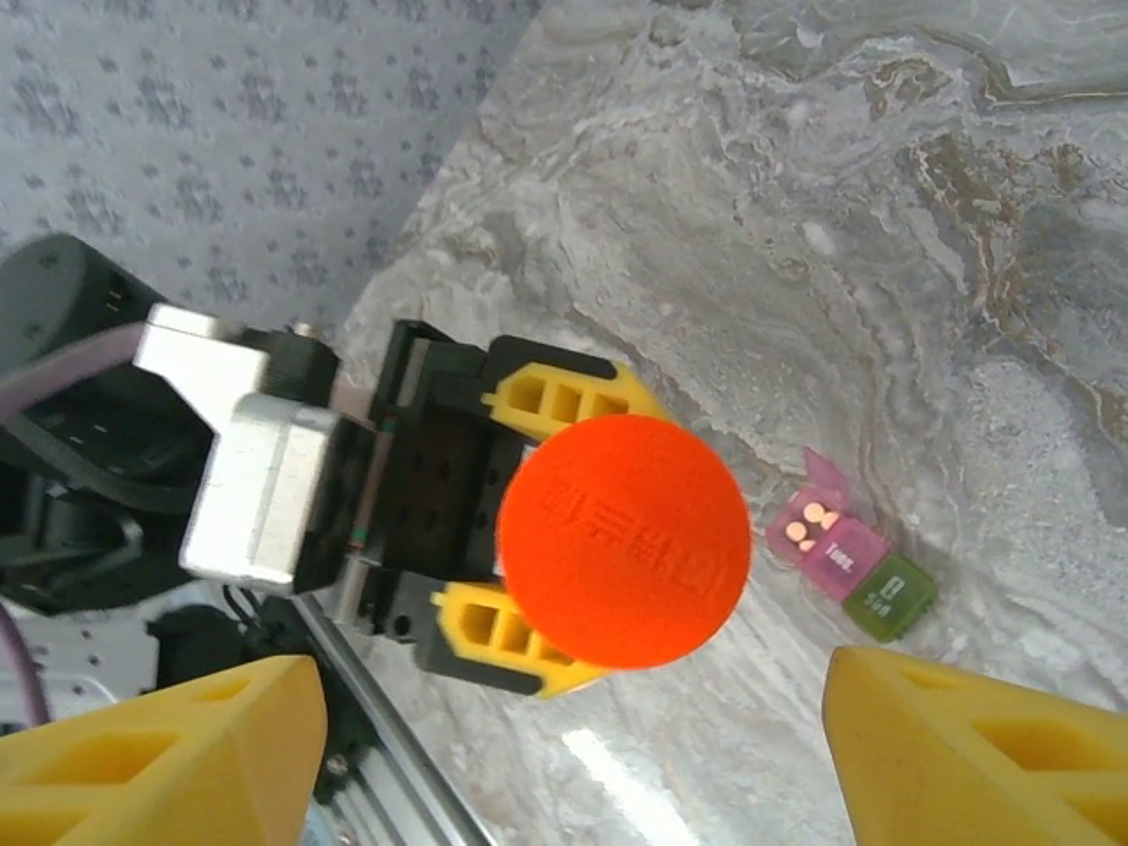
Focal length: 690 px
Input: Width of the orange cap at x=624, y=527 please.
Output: 4.8 cm.
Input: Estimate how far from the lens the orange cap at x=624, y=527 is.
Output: 13.3 cm.
